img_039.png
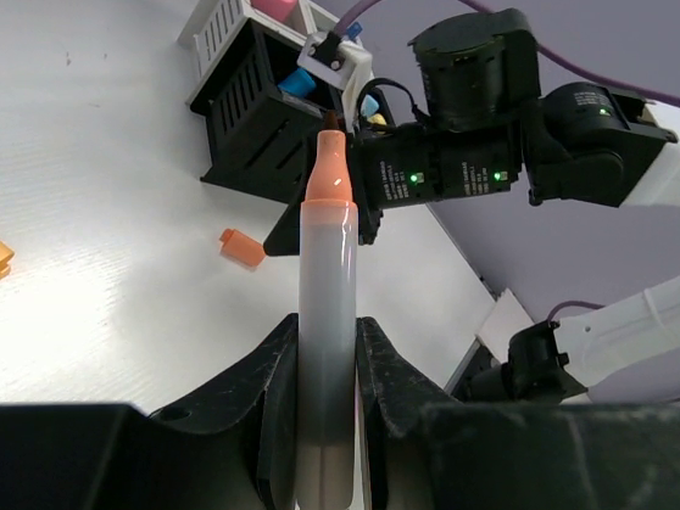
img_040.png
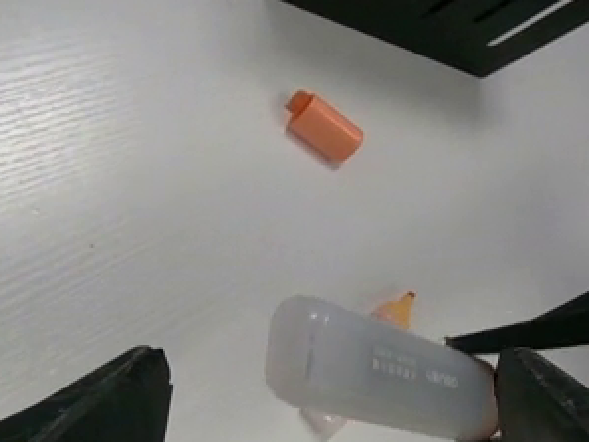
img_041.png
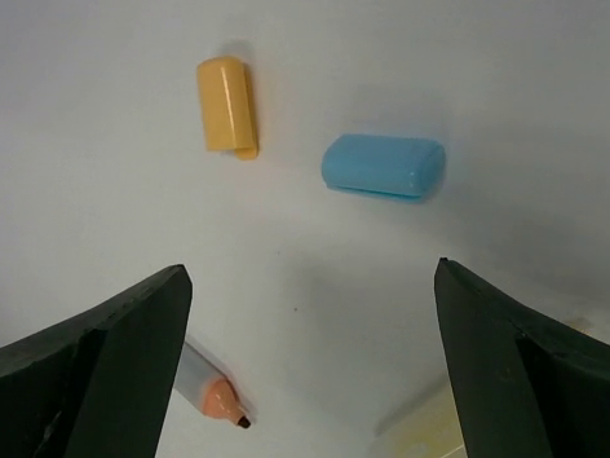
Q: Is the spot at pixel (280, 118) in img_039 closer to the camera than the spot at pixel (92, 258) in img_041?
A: no
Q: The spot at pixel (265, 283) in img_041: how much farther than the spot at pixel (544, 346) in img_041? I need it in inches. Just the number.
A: 6.3
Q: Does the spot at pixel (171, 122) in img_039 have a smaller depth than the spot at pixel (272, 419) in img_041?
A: no
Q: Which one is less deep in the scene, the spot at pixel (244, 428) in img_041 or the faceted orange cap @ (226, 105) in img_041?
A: faceted orange cap @ (226, 105) in img_041
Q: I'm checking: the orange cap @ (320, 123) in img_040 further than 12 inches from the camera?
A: yes
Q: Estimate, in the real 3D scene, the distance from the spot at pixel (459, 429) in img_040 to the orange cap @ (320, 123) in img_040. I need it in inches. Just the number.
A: 10.3
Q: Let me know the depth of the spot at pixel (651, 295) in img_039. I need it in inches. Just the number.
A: 17.8
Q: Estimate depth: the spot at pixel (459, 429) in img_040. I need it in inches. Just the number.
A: 7.7
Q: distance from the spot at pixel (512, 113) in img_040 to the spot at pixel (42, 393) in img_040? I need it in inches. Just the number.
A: 15.5
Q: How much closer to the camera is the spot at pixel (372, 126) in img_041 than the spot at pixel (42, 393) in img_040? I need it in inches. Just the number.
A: 5.1
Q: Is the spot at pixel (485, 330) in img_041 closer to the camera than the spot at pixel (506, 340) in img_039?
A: yes
